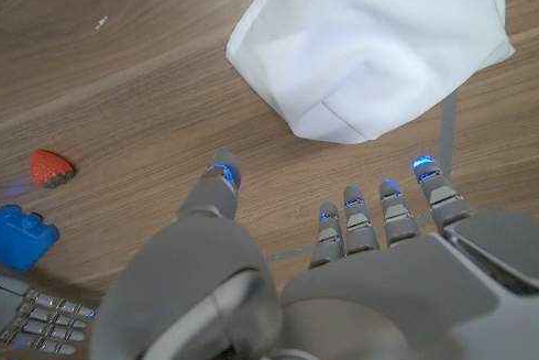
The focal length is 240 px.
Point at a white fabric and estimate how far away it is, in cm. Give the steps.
Location: (353, 51)
Edge pixels: (231, 61), (497, 61)
Span in the image = 497 - 231 = 266 px
Physical span ~ 28.6 cm
Depth = focal length * physical span / span in the image = 240 * 28.6 / 266 = 25.8 cm
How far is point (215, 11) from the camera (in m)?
0.257
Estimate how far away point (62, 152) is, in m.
0.346
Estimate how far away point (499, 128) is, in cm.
34.0
